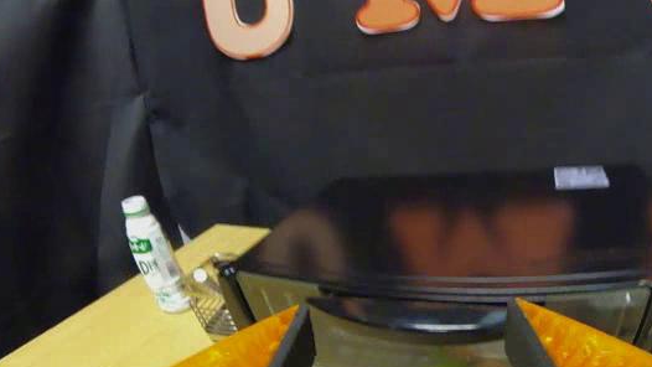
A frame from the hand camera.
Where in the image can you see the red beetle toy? No red beetle toy in view
i need the depth for the small bottle
Give it in inches. 19.3
